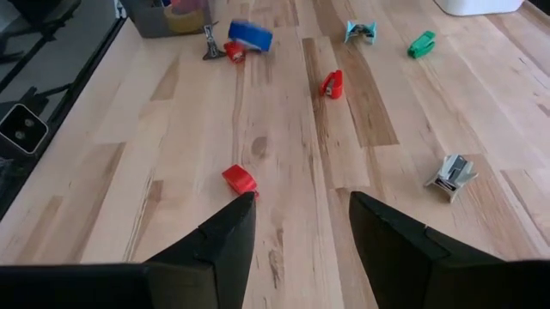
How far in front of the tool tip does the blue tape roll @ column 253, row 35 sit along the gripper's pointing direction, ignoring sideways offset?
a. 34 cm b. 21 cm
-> a. 34 cm
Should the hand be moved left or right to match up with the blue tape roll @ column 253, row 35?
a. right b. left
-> b. left
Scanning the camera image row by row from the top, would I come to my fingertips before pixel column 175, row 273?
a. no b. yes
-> b. yes
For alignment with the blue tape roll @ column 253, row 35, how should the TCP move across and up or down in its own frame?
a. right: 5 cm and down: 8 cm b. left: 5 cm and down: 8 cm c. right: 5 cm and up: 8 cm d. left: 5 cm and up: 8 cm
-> d. left: 5 cm and up: 8 cm
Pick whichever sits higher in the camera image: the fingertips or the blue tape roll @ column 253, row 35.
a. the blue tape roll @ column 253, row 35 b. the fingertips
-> a. the blue tape roll @ column 253, row 35
